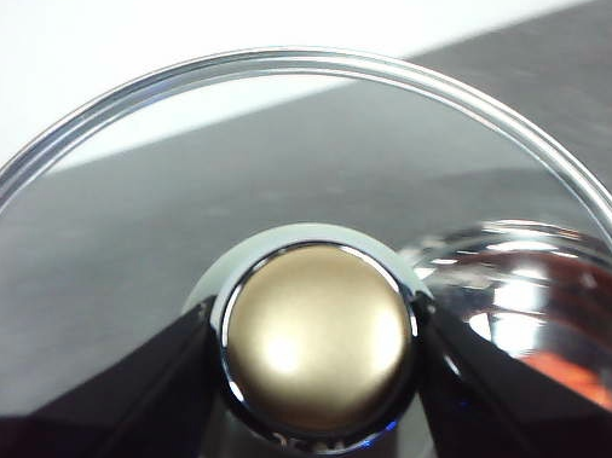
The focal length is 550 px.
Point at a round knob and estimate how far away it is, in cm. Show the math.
Pixel: (319, 331)
Endpoints: (318, 244), (318, 434)
Size in pixels = 434 - 244 = 190 px
Physical size ≈ 3.6 cm
Distance from the camera = focal length × physical size / size in pixels = 550 × 3.6 / 190 = 10.4 cm
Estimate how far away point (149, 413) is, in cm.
8.6
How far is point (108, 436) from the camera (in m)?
0.073
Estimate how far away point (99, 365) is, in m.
0.549
